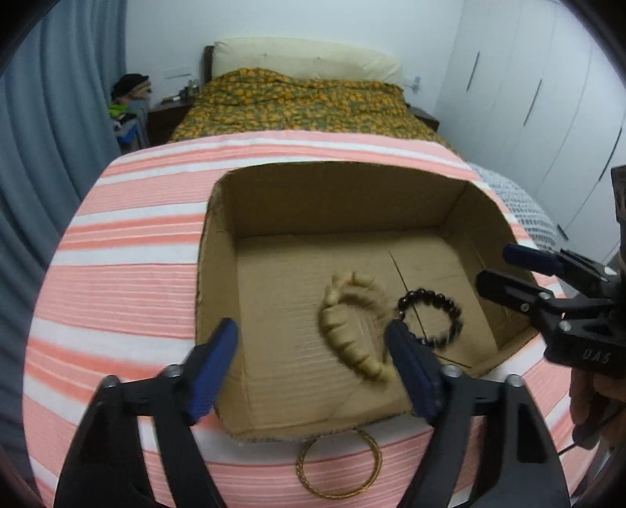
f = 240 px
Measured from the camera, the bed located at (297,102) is 146.8 cm away.
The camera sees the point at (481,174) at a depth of 83.0 cm.
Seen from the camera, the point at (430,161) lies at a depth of 47.9 cm.
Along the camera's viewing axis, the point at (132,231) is 25.6 cm out.
